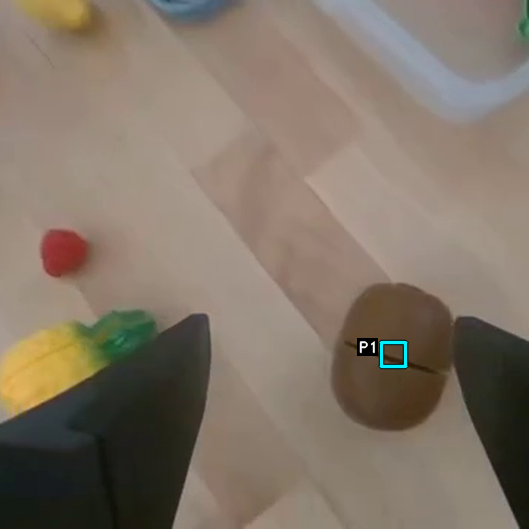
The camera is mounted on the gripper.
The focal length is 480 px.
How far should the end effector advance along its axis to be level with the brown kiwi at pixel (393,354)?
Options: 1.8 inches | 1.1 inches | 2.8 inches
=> 2.8 inches
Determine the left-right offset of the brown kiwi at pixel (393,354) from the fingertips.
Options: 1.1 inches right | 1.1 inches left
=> 1.1 inches right
